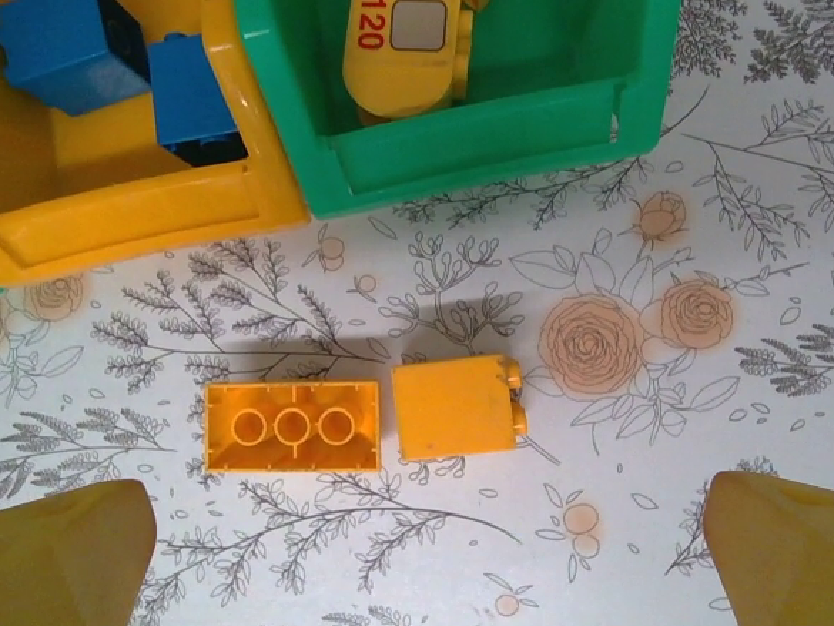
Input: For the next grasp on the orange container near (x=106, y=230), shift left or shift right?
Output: left
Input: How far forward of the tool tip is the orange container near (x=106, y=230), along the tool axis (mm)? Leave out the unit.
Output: 114
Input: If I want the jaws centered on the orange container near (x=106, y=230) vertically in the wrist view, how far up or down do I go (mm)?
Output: 11 up
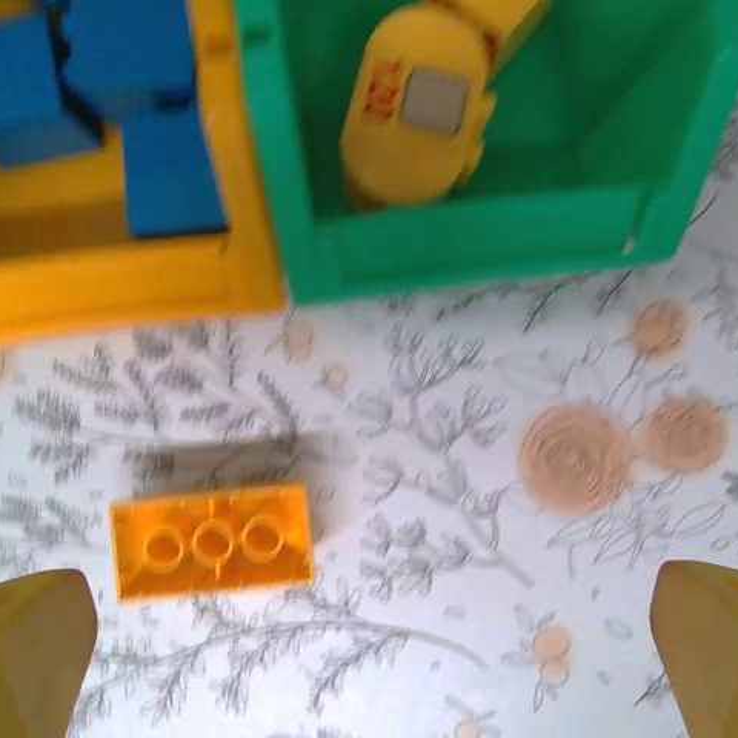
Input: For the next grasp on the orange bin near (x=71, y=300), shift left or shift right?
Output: left
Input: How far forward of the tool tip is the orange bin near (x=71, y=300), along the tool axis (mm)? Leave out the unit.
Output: 101
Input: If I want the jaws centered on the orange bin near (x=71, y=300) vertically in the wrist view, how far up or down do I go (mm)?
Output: 15 up
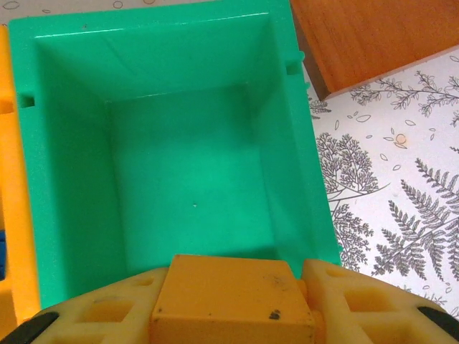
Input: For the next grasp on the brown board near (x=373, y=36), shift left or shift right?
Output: right
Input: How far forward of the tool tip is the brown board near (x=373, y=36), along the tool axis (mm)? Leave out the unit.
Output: 142
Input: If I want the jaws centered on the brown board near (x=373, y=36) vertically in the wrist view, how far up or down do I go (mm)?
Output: 76 up
